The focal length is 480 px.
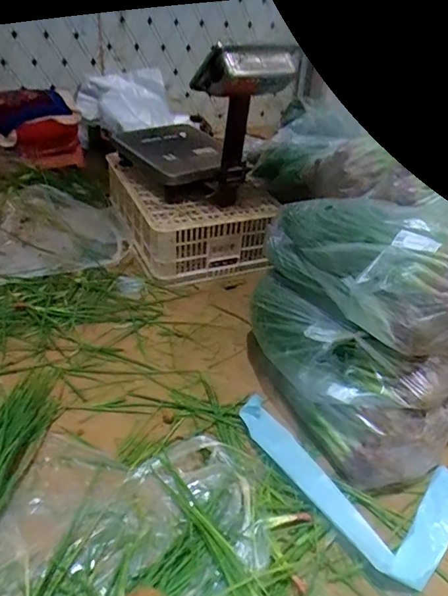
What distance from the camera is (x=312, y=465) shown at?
0.832 metres

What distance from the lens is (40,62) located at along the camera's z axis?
1.723 meters

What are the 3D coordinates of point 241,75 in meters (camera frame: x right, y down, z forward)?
(0.038, -0.489, 1.046)

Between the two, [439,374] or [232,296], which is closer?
[439,374]

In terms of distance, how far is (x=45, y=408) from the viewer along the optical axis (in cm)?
90.8

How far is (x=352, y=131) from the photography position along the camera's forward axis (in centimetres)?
137.2

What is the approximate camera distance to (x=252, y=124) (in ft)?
7.337

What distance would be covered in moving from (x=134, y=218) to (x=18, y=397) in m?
0.580

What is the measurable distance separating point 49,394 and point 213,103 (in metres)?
1.590

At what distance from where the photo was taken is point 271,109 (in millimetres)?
2225

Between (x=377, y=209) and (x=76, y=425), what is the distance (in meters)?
0.682

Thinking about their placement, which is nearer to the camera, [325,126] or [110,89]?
[325,126]

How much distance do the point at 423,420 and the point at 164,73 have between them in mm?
1718

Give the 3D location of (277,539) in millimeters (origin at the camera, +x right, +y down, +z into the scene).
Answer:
(81, 366, 720)

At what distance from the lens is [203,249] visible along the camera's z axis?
4.134 ft

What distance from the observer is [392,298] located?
2.400ft

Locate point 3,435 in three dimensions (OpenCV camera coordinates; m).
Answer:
(-0.390, 0.243, 0.841)

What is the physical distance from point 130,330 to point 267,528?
55.7 centimetres

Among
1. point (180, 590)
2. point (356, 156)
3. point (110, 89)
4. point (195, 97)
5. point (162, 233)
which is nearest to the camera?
point (180, 590)

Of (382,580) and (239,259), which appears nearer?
(382,580)

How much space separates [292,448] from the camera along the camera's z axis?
856 millimetres

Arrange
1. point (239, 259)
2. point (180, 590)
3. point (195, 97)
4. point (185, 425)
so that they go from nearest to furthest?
point (180, 590) < point (185, 425) < point (239, 259) < point (195, 97)

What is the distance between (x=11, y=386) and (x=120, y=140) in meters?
0.732
